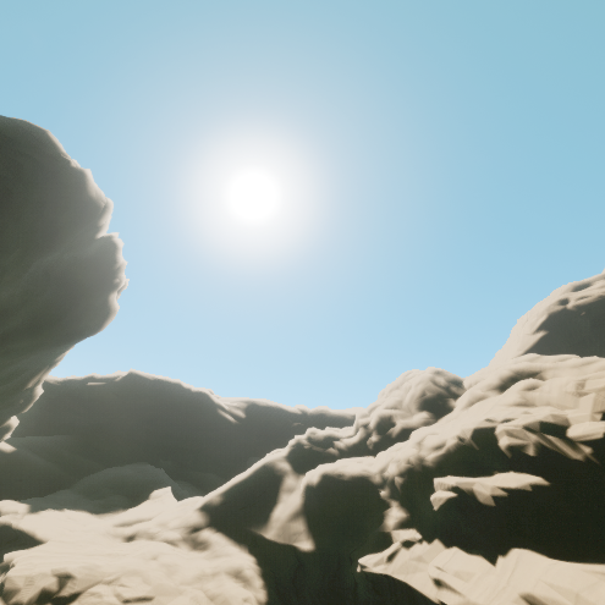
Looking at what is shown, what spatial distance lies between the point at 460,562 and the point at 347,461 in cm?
1366

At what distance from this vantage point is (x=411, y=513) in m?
20.7

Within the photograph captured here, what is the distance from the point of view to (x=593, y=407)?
1905 centimetres

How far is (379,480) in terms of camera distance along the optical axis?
2473cm

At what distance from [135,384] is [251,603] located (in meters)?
32.1

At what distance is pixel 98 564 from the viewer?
786 inches

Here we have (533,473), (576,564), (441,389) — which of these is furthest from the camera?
(441,389)

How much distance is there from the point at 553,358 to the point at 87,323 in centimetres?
2880

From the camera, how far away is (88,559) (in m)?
20.4

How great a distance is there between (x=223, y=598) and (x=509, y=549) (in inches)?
571

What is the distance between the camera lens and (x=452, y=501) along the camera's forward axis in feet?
58.5

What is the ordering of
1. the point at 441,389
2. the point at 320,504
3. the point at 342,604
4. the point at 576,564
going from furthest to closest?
the point at 441,389
the point at 320,504
the point at 342,604
the point at 576,564

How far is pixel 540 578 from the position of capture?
486 inches

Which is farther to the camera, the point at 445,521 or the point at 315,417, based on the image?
the point at 315,417

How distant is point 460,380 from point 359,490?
13.3 meters

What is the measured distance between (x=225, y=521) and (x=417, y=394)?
18022mm

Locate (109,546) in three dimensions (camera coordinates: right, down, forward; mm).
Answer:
(-11962, 15176, 22978)

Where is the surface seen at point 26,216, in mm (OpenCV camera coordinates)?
(-12374, -3771, 17109)

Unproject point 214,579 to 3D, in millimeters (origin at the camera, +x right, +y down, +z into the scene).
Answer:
(-5011, 15787, 21259)

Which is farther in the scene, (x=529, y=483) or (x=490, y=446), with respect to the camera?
(x=490, y=446)

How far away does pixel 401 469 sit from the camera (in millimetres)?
22667

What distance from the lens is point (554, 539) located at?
1432 centimetres

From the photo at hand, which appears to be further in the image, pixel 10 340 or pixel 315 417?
pixel 315 417
